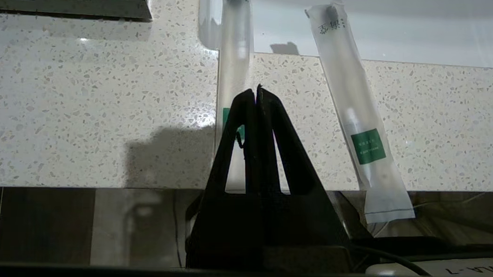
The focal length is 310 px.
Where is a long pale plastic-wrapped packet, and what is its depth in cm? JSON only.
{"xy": [389, 207], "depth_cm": 27.7}
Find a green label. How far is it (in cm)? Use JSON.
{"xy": [366, 139], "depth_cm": 27.8}
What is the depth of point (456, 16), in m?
0.431
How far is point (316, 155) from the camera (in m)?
0.288
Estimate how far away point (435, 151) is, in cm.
30.2
